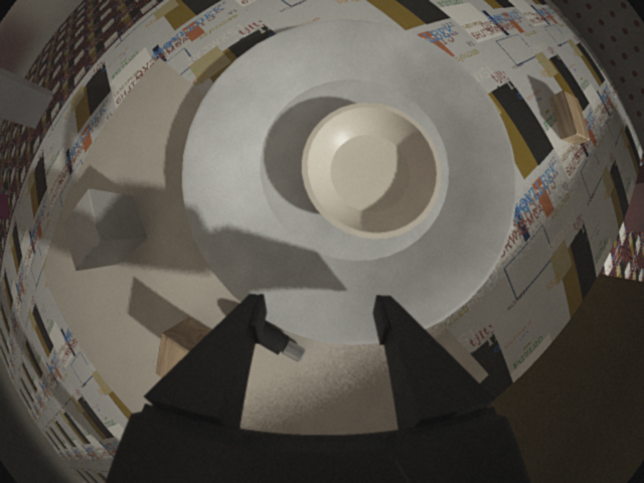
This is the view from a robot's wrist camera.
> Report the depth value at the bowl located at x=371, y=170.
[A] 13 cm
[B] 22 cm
[A]
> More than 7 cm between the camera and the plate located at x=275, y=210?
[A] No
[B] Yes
[B]
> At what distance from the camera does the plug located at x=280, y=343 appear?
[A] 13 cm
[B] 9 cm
[A]
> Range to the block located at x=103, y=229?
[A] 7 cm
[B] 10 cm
[B]
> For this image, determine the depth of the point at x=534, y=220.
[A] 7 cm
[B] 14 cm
[B]
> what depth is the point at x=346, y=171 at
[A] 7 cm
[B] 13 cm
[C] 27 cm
[B]
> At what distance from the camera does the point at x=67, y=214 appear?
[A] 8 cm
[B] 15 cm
[B]
